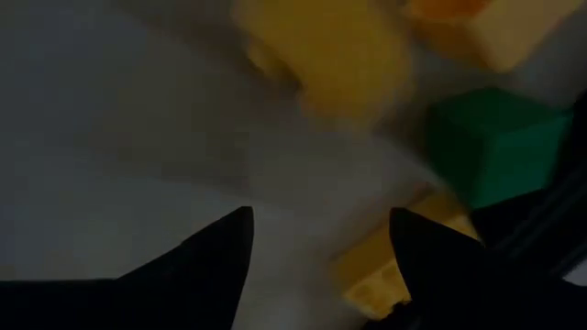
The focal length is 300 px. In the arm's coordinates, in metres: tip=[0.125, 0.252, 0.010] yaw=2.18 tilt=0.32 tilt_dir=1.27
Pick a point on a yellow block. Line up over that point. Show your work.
Yellow block: at (488, 32)
Where the gripper would land: (312, 183)
Error right in the picture ≈ 0.035 m
Error up in the picture ≈ 0.063 m
Picture right, in the arm's axes = (cos(yaw), sin(yaw)) = (cos(2.18), sin(2.18)) = (-0.572, 0.820)
Picture up, in the arm's axes = (-sin(yaw), cos(yaw)) = (-0.820, -0.572)
Move = error right × picture right + error up × picture up = 0.035 × (-0.572, 0.820) + 0.063 × (-0.820, -0.572) = (-0.072, -0.007) m
New position = tip + move = (0.125, 0.252) + (-0.072, -0.007) = (0.053, 0.245) m
Distance to move = √((-0.072)² + (-0.007)²) = 0.072 m
Lined up already (within 0.02 m)? 0.072 ≥ 0.02, so no
